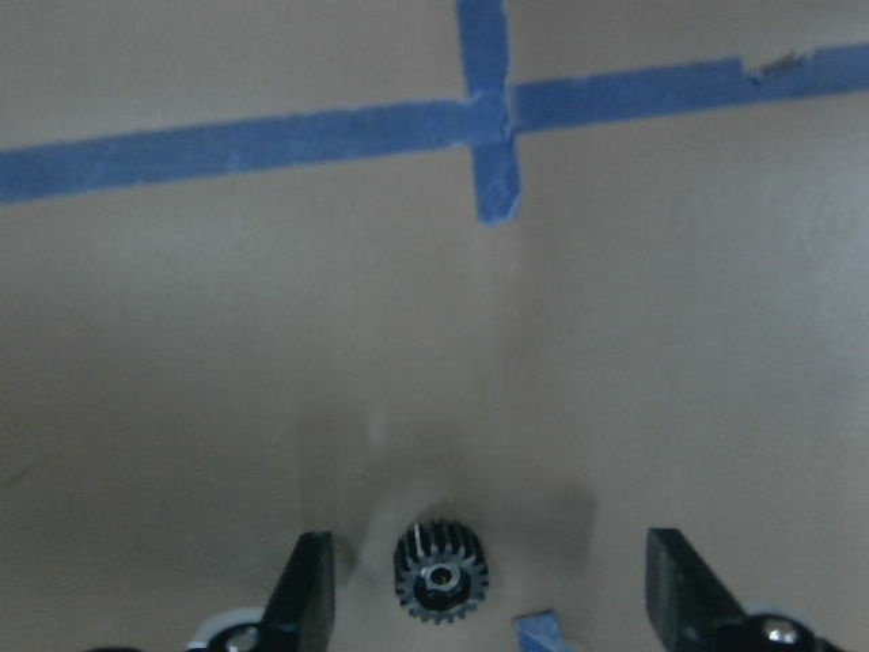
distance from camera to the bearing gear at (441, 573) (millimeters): 152
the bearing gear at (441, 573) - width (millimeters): 22
